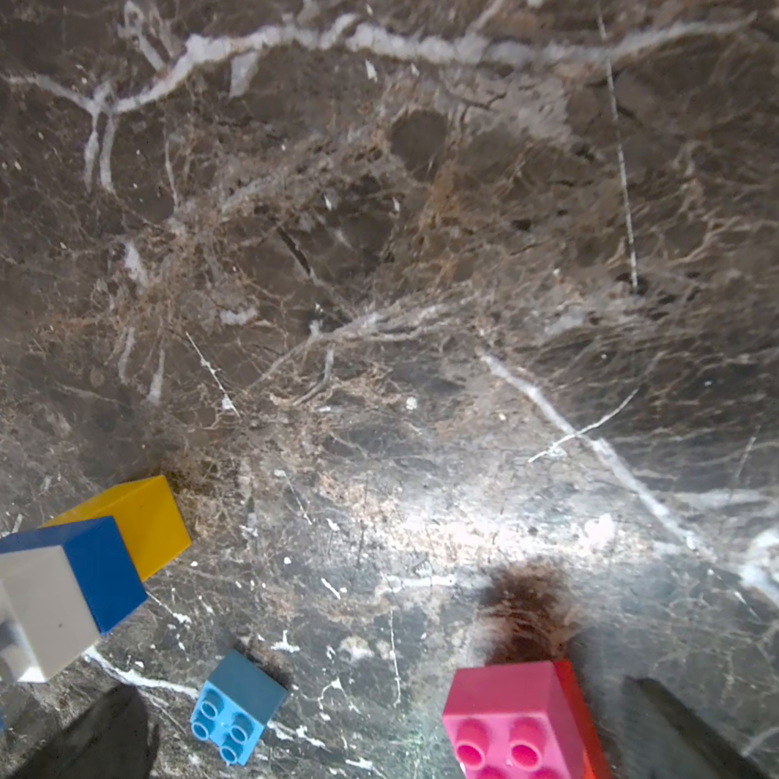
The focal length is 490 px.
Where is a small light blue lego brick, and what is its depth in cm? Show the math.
Location: (241, 698)
Edges: (202, 690), (265, 726)
Span in pixels = √((265 − 202)² + (726 − 690)²) = 73 px
Actual span ≈ 3.2 cm
Depth = focal length × actual span ÷ span in pixels = 490 × 3.2 ÷ 73 = 21.5 cm
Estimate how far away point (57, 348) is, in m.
0.212
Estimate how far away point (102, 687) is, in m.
0.286
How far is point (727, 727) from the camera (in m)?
0.156
